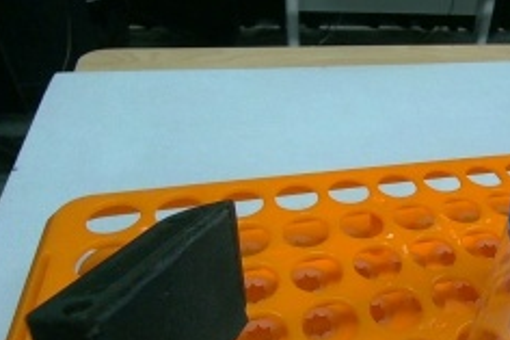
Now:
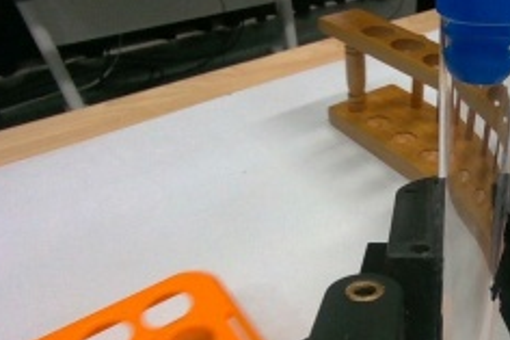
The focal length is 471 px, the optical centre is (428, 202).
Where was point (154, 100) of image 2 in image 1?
[443, 54]
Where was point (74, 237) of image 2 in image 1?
[420, 123]
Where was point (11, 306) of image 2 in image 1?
[389, 152]
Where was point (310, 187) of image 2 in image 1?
out of view
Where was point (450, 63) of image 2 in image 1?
moved
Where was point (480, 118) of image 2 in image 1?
moved
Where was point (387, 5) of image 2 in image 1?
out of view
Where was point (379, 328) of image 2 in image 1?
on the gripper
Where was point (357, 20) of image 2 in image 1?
out of view
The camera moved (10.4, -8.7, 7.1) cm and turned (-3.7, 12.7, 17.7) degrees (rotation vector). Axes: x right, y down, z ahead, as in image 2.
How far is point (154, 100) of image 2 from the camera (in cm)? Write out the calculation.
In image 1: (443, 54)
Lens distortion: small
Corrected for the turn = (443, 54) rotated by (3.7, -12.7, -17.7) degrees = (285, 35)
Parallax in x = 285 - 154 = 131 px
Pixels from centre = 285 - 428 = -143 px
Depth = (focal length * move right - pixels from centre * move ahead) / parallax = (471 * 10.4 - (-143) * 7.1) / 131 = (4898.4 - (-1015.3)) / 131 = 5913.7 / 131 = 45.1 cm
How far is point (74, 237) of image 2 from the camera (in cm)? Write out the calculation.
In image 1: (420, 123)
Lens distortion: small
Corrected for the turn = (420, 123) rotated by (3.7, -12.7, -17.7) degrees = (284, 111)
Parallax in x = 284 - 74 = 210 px
Pixels from centre = 284 - 428 = -144 px
Depth = (focal length * move right - pixels from centre * move ahead) / parallax = (471 * 10.4 - (-144) * 7.1) / 210 = (4898.4 - (-1022.4)) / 210 = 5920.8 / 210 = 28.2 cm
